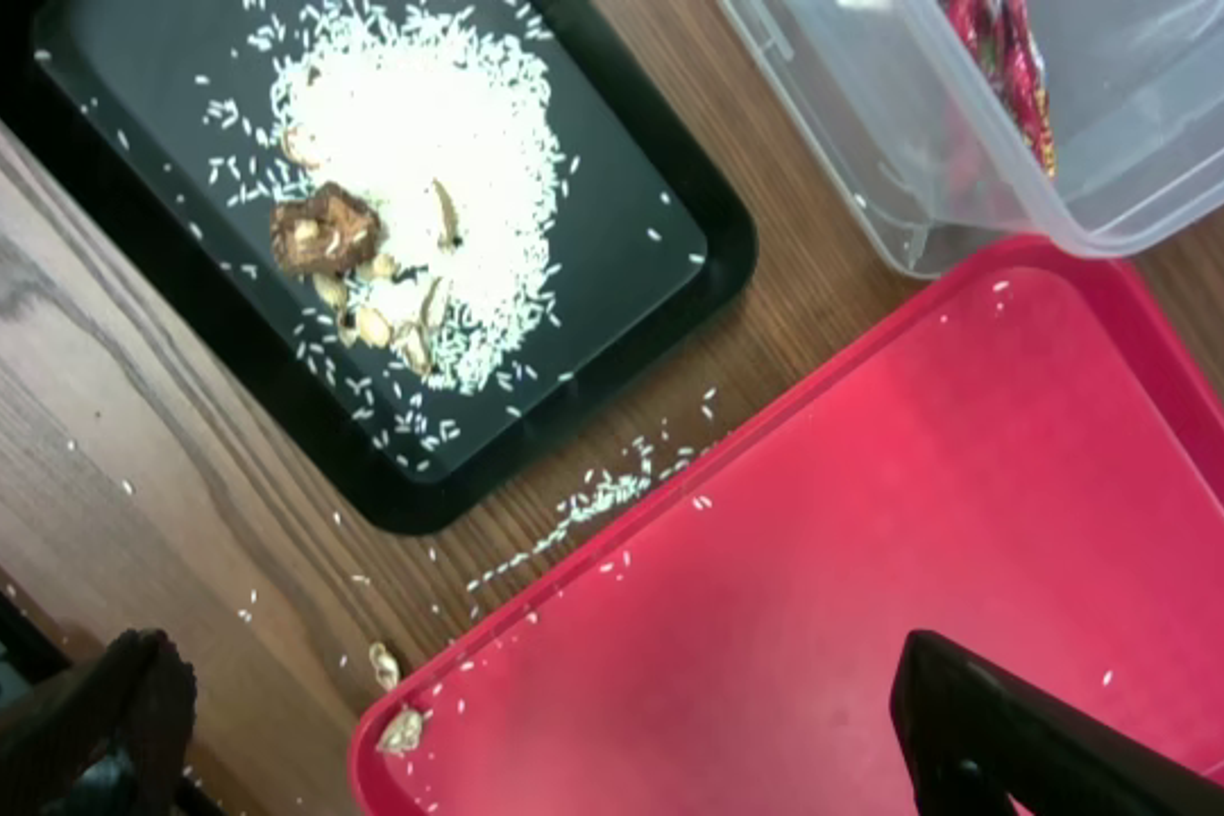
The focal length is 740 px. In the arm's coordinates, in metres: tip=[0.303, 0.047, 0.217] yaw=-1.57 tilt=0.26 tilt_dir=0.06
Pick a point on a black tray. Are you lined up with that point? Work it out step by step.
Black tray: at (100, 100)
Spot straight below the gripper: (549, 385)
Offset right in the picture ≈ -0.184 m
Offset up in the picture ≈ 0.116 m
Picture right, in the arm's axes = (cos(yaw), sin(yaw)) = (cos(-1.57), sin(-1.57)) = (0.001, -1.000)
Picture up, in the arm's axes = (-sin(yaw), cos(yaw)) = (1.000, 0.001)
Move = offset right × picture right + offset up × picture up = -0.184 × (0.001, -1.000) + 0.116 × (1.000, 0.001) = (0.116, 0.184) m
Target = tip + move = (0.303, 0.047) + (0.116, 0.184) = (0.419, 0.231) m
Length of the move = √(0.116² + 0.184²) = 0.218 m
Lined up (within 0.02 m)? 0.218 ≥ 0.02, so no
